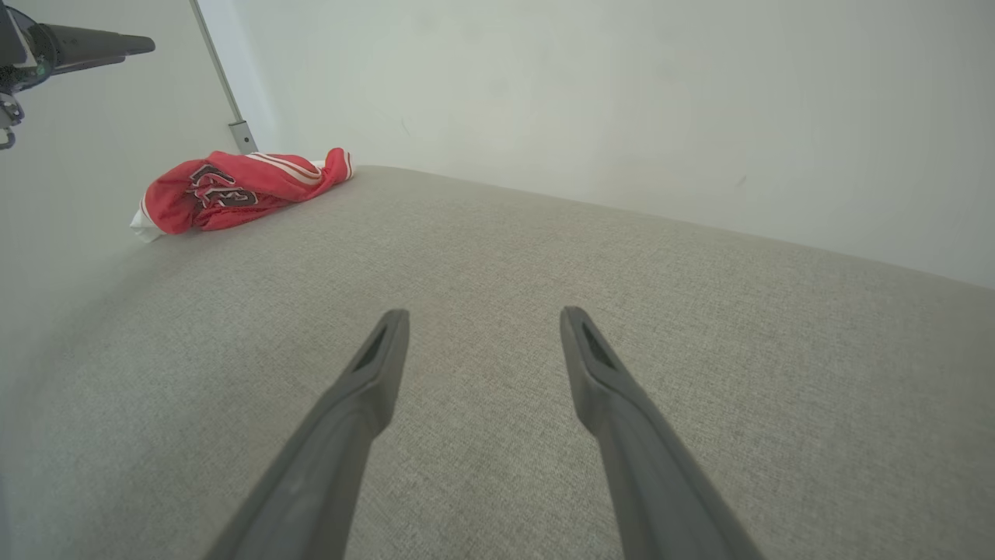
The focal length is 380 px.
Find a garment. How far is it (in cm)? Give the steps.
Pixel: (219, 191)
Endpoints: (234, 154), (245, 221)
Size in pixels = sqrt((245 - 234)^2 + (221 - 154)^2) = 68 px
Real size ≈ 6.8 cm
Distance = focal length * real size / size in pixels = 380 * 6.8 / 68 = 38.0 cm
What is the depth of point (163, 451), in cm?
19.1
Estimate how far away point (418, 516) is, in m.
0.14
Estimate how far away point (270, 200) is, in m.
0.42
